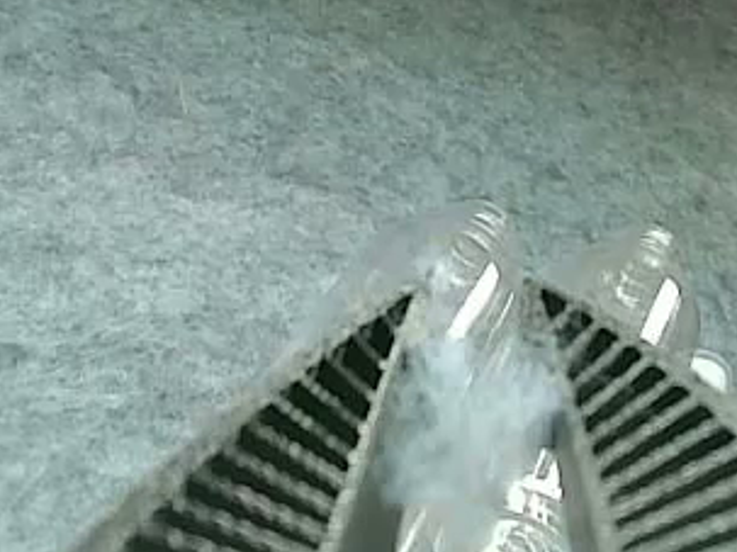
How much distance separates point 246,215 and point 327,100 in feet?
0.177

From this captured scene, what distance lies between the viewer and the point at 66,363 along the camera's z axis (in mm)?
230

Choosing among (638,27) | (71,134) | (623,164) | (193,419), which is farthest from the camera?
(638,27)

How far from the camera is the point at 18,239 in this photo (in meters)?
0.242

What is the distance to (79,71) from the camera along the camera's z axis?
0.914 ft

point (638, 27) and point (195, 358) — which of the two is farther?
point (638, 27)

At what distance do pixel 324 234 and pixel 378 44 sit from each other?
0.276 ft

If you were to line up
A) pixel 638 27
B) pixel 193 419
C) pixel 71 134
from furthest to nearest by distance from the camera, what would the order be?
pixel 638 27
pixel 71 134
pixel 193 419

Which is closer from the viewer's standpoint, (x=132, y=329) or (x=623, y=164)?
(x=132, y=329)

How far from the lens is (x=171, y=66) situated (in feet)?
0.960

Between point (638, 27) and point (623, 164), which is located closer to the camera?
point (623, 164)

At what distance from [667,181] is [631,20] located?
8.7 centimetres

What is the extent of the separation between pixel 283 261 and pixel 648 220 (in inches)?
5.15

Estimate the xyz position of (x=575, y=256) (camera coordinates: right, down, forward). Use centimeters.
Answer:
(5.9, -0.5, 31.4)

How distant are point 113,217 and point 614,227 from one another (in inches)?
5.94

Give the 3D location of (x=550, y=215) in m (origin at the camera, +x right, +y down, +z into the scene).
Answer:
(0.054, -0.018, 0.321)

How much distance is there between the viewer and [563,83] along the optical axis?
0.367 m

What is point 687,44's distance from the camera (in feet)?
1.381

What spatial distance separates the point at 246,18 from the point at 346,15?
1.40 inches

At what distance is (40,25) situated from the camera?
0.926 feet

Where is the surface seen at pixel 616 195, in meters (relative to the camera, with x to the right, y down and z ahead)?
(0.078, -0.025, 0.341)

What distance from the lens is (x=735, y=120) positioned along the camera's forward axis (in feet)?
1.319

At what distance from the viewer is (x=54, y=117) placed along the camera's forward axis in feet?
0.874
